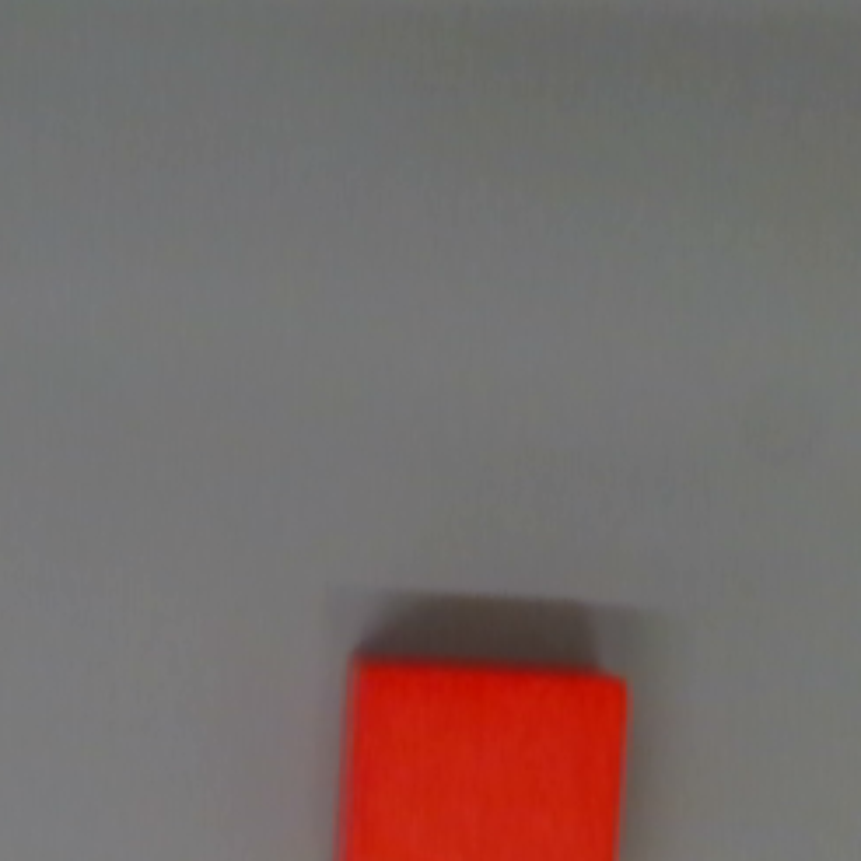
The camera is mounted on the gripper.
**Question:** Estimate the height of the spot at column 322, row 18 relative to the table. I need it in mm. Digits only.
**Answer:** 0

